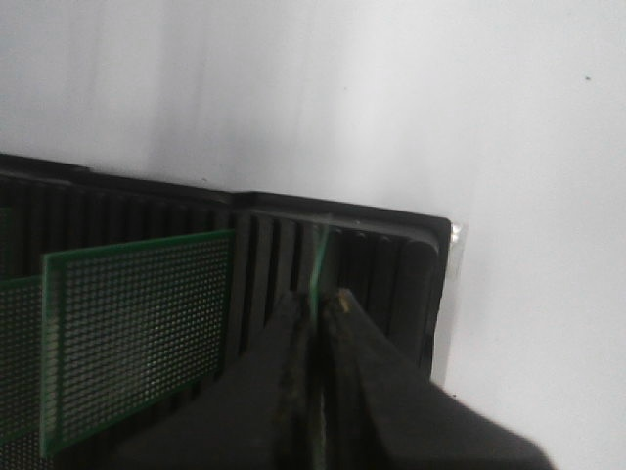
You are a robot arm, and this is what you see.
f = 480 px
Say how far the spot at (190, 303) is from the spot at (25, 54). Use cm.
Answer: Around 17.5 cm, point to point.
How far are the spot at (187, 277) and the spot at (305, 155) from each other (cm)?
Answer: It comes to 8.2 cm.
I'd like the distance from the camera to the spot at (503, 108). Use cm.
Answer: That's 20.8 cm.
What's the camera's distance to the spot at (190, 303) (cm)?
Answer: About 18.4 cm.
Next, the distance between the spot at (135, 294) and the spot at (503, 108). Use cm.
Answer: Somewhere around 16.5 cm.
